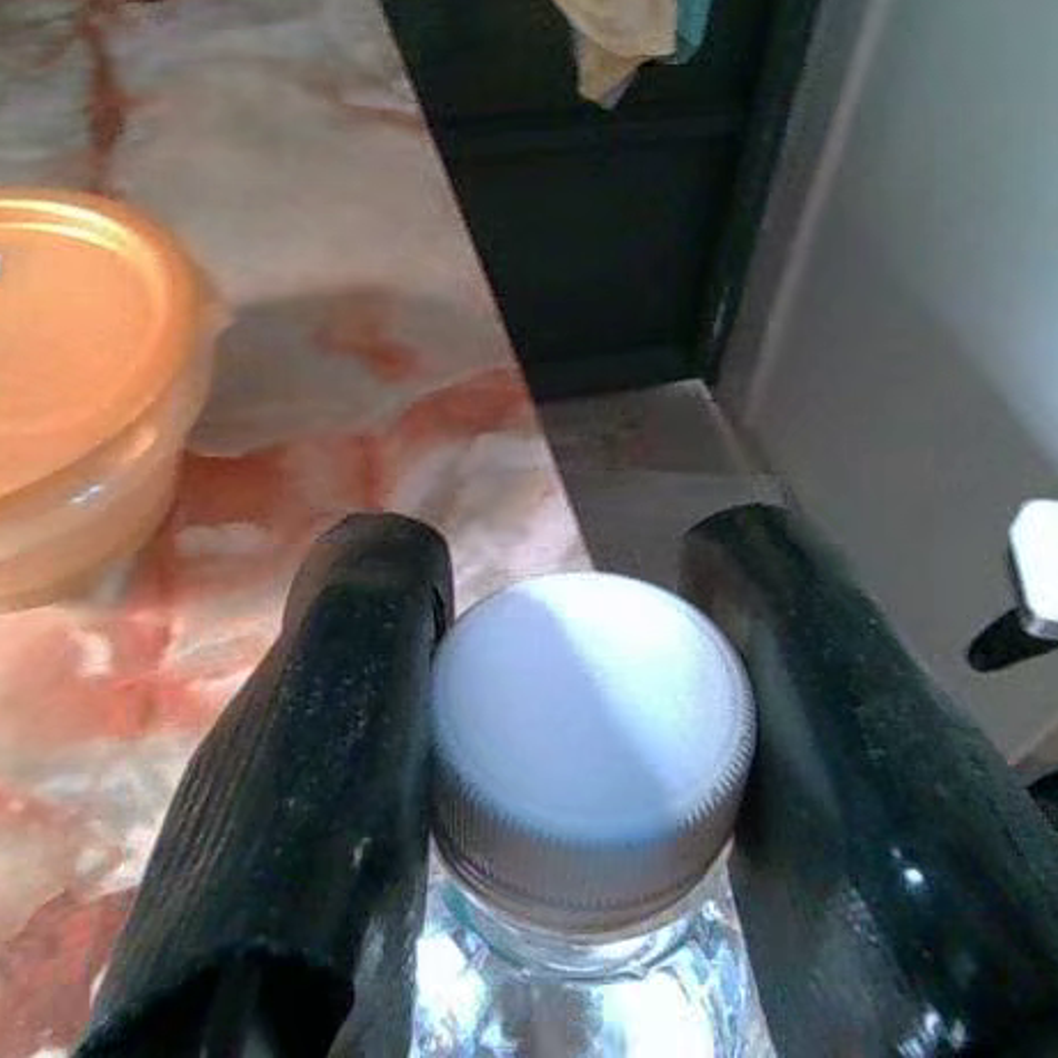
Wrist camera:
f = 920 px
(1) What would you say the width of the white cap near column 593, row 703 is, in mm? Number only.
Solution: 25
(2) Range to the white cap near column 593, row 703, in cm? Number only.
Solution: 7.5
